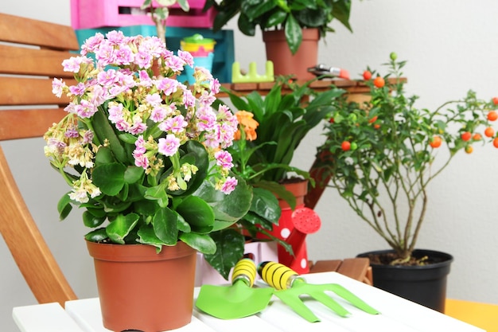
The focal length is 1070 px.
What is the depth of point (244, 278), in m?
1.208
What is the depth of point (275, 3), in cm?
175.3
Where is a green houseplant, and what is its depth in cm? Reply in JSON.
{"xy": [145, 167], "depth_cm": 105.2}
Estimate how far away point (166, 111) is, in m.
1.053
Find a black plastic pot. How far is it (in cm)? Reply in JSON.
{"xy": [415, 278], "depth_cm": 188.2}
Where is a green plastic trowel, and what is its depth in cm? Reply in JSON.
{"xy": [235, 294], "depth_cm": 118.0}
